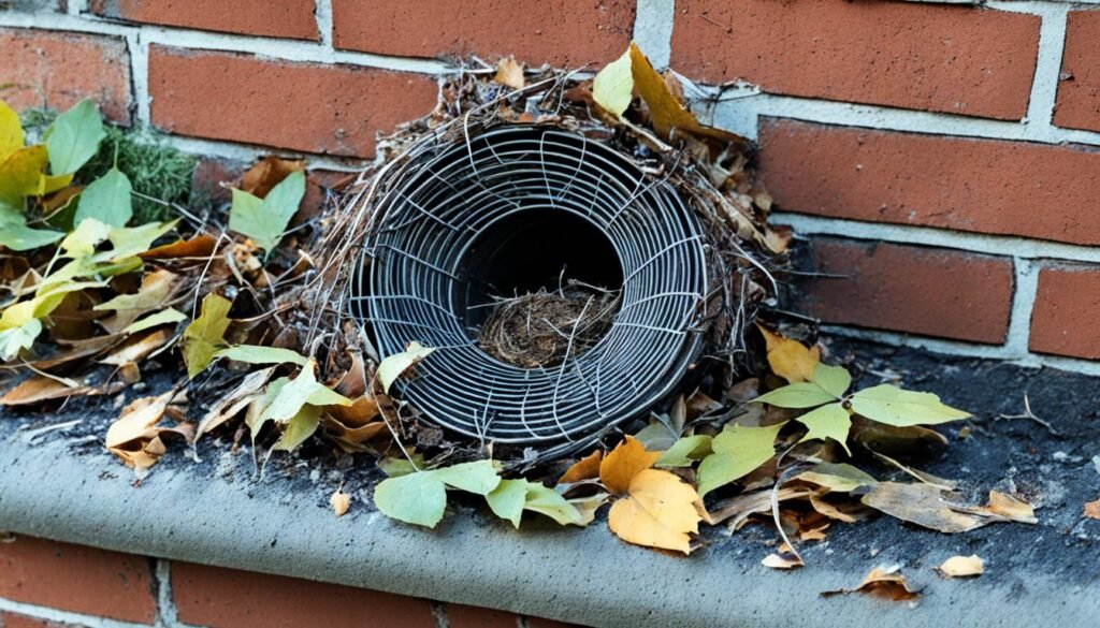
Operator: longest dimension the green leaf at <903, 407>
Robot: Approximately 7.3cm
Operator: how long is the thing, the red brick at <280, 101>
Robot: Approximately 20.8cm
Operator: Give me a length estimate for the brown leaf at <922, 507>.
Robot: Approximately 7.7cm
